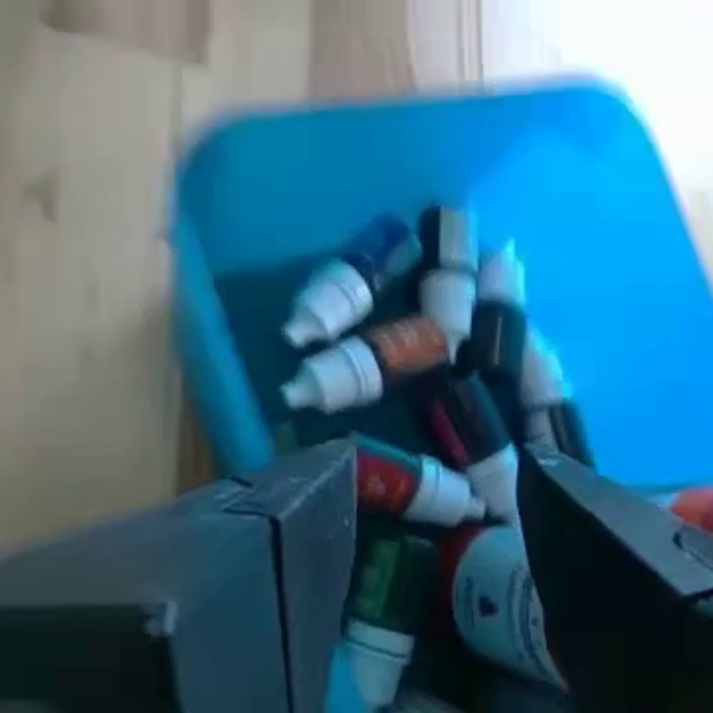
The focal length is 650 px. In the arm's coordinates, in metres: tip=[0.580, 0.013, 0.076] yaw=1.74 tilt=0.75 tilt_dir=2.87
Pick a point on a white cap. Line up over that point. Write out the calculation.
White cap: pixel (335, 298)
Where the gripper would land: (320, 501)
Offset right in the image ≈ -0.003 m
Offset up in the image ≈ 0.051 m
Image right, in the arm's axes = (cos(yaw), sin(yaw)) = (cos(1.74), sin(1.74)) = (-0.168, 0.986)
Image up, in the arm's axes = (-sin(yaw), cos(yaw)) = (-0.986, -0.168)
Move = offset right · image right + offset up · image up = -0.003 · (-0.168, 0.986) + 0.051 · (-0.986, -0.168) = (-0.050, -0.012) m
Target = tip + move = (0.580, 0.013) + (-0.050, -0.012) = (0.530, 0.001) m
Distance to move = √((-0.050)² + (-0.012)²) = 0.051 m
Lined up before the move (within 0.02 m)? 0.051 ≥ 0.02, so no
